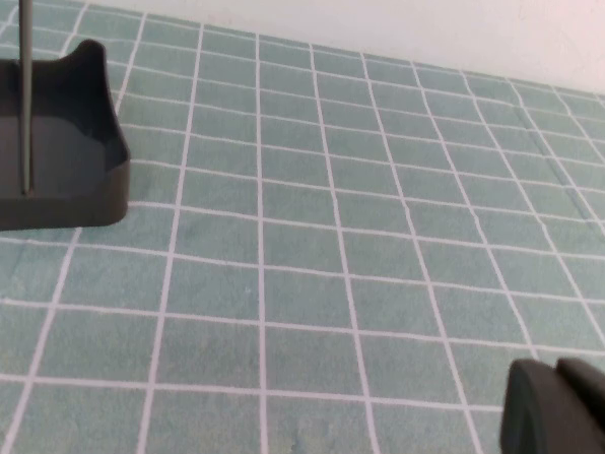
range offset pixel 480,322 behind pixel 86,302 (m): 0.05
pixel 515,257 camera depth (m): 0.39
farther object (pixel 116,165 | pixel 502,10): pixel 502,10
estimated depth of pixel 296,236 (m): 0.36
